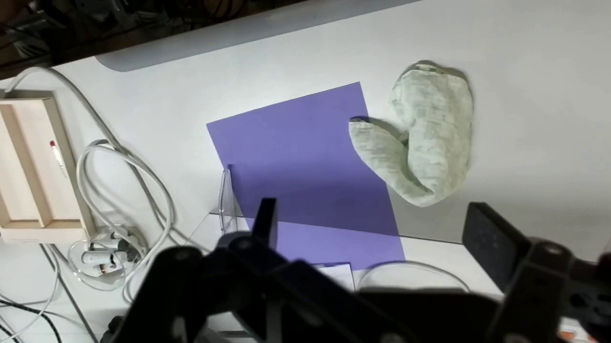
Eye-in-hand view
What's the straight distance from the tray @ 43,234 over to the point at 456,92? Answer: About 79.8 cm apart.
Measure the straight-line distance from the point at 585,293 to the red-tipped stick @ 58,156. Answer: It comes to 75.3 cm.
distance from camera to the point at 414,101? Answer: It's 46.3 cm away.
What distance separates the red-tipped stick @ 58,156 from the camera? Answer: 63.3 cm, roughly.
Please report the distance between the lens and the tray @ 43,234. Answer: Depth: 70.1 cm.
